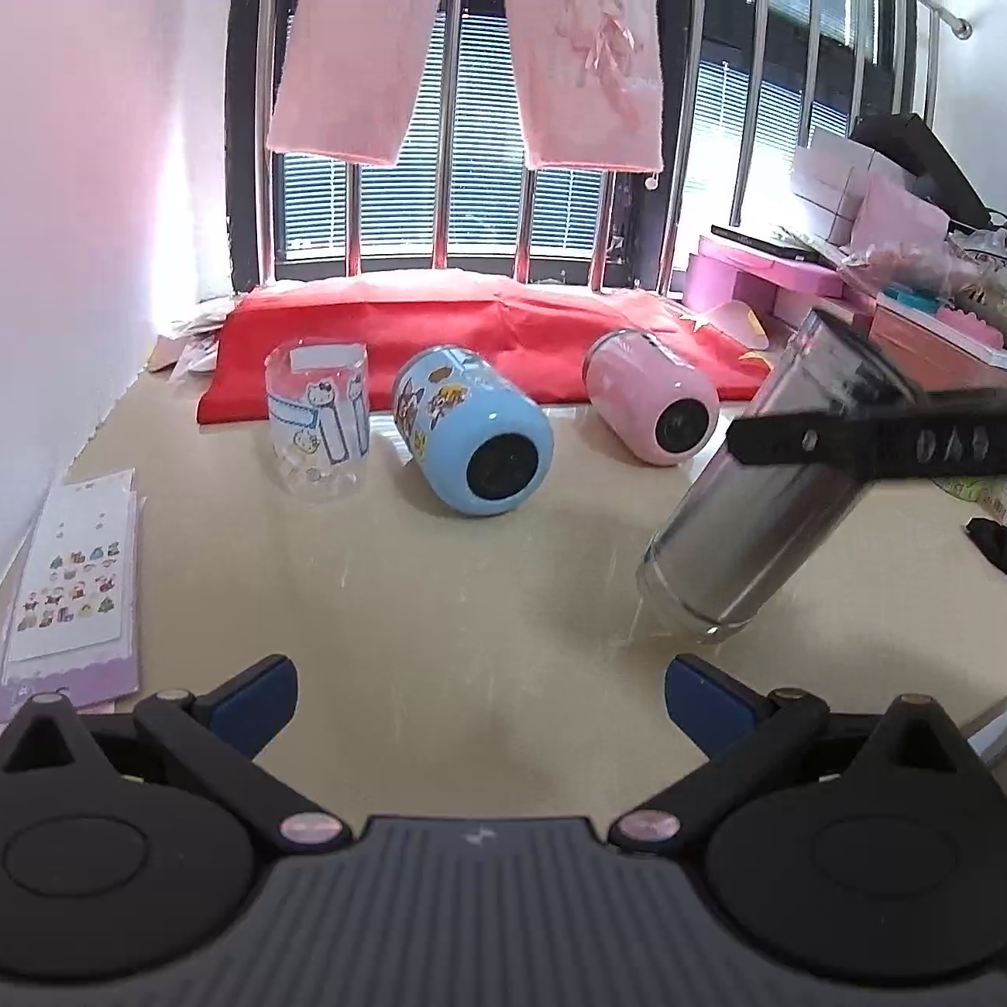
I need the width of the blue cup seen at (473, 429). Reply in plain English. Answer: A gripper closing on the blue cup seen at (473, 429) needs an opening of about 3.0in.
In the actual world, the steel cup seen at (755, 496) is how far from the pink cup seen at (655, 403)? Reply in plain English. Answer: Straight-line distance, the steel cup seen at (755, 496) to the pink cup seen at (655, 403): 8.0in.
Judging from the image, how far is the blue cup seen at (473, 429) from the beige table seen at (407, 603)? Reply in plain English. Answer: Taking depth into account, the blue cup seen at (473, 429) and the beige table seen at (407, 603) are 4.1in apart.
